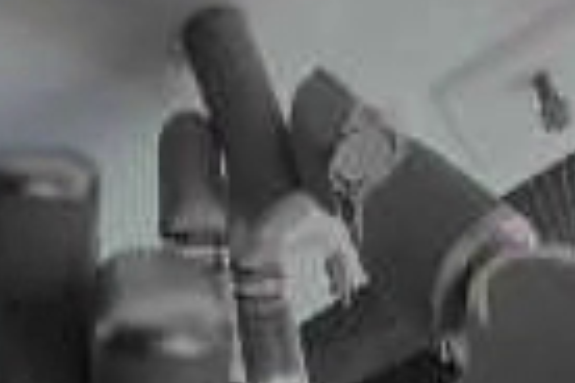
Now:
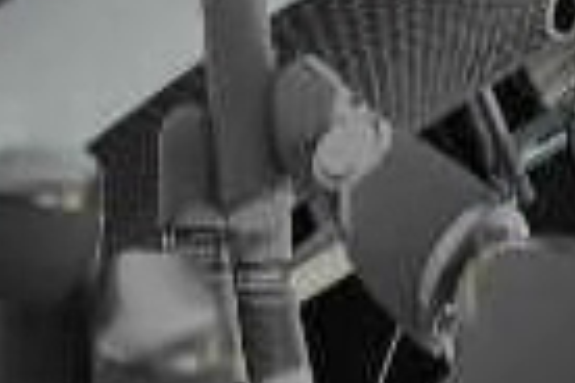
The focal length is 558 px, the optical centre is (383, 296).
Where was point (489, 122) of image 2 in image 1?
out of view
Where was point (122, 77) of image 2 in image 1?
[522, 166]
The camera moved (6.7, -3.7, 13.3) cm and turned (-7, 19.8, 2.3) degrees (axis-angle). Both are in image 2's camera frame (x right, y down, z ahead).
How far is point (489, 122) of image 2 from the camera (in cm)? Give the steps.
In image 1: out of view, so can't triangulate
Estimated depth ≈ 108.5 cm
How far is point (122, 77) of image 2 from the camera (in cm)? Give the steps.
In image 1: (522, 166)
Lens distortion: too large to triangulate
Estimated depth ≈ 19.6 cm
